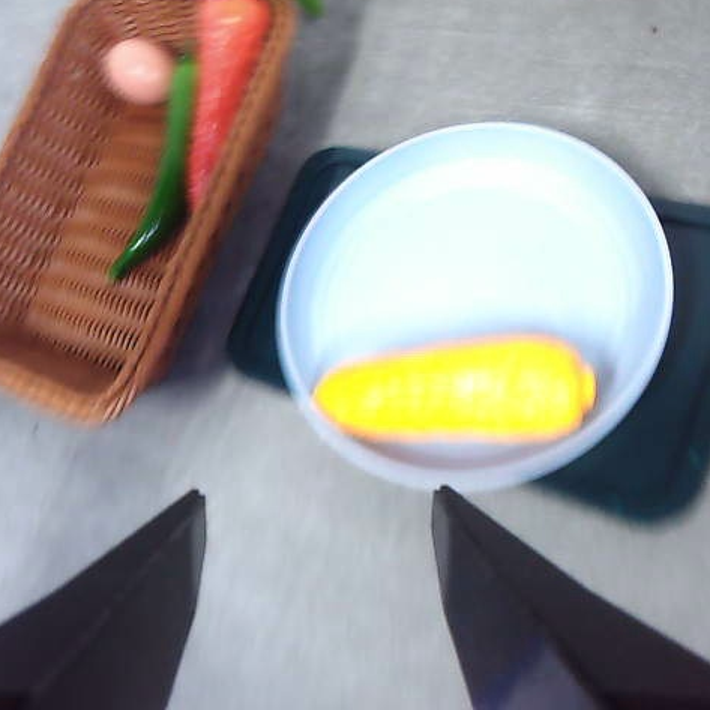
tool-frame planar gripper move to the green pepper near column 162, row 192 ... 10.1 cm left, 0.6 cm up
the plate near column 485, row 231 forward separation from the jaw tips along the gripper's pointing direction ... 27.3 cm
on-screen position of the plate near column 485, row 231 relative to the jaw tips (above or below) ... above
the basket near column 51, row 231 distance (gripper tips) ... 44.5 cm
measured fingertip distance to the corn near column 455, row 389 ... 20.3 cm
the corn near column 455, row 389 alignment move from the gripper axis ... 6.4 cm right, 6.0 cm down
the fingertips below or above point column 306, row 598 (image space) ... above
